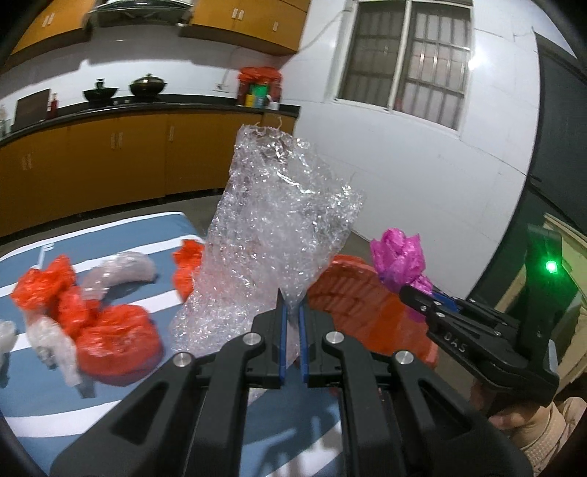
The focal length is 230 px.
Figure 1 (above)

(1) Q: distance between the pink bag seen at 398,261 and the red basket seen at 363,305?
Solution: Around 28.6 cm
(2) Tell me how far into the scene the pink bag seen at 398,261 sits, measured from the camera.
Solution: Around 20.1 cm
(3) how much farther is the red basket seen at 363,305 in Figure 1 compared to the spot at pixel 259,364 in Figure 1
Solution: Around 38.9 cm
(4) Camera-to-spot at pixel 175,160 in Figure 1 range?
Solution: Around 143.3 cm
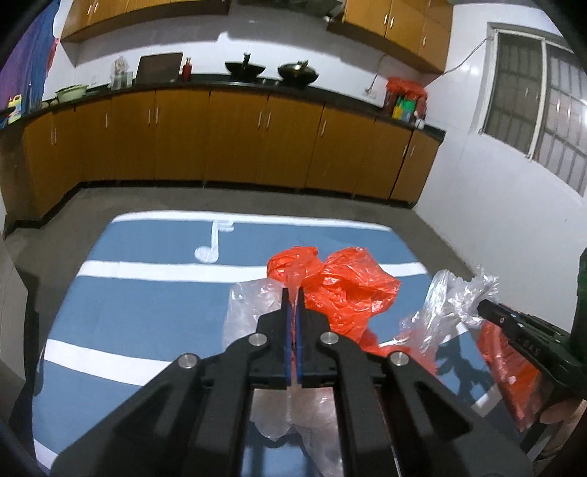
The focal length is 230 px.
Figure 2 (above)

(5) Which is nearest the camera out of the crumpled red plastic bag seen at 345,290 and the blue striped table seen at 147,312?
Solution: The crumpled red plastic bag
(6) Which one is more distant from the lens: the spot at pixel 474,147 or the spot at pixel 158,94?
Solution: The spot at pixel 474,147
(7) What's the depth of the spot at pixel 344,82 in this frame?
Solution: Around 168.0 cm
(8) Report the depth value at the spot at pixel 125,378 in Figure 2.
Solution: Around 13.1 cm
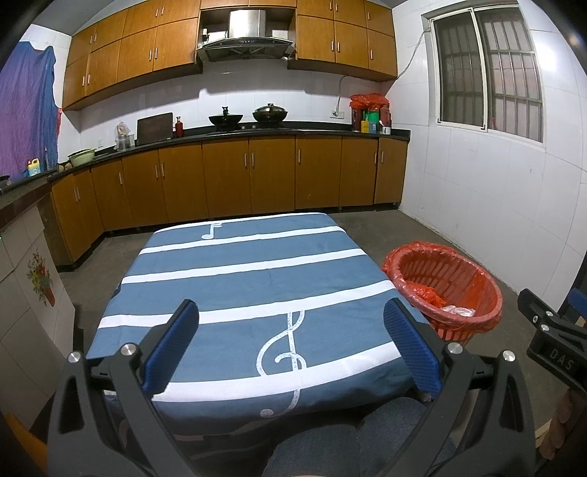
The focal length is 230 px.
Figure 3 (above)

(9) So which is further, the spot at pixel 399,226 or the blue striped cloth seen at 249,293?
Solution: The spot at pixel 399,226
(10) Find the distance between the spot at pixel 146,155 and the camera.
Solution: Around 146.6 cm
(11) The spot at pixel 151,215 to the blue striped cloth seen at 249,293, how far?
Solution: Around 178.0 cm
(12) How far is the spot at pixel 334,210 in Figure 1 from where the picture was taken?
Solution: Around 10.7 cm
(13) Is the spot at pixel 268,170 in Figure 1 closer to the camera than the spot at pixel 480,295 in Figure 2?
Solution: Yes
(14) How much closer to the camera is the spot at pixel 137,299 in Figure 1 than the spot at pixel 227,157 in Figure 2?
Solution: 116.8 cm
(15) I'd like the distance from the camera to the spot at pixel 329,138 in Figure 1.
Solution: Around 172.9 cm
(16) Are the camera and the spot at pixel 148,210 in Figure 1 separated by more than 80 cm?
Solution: Yes
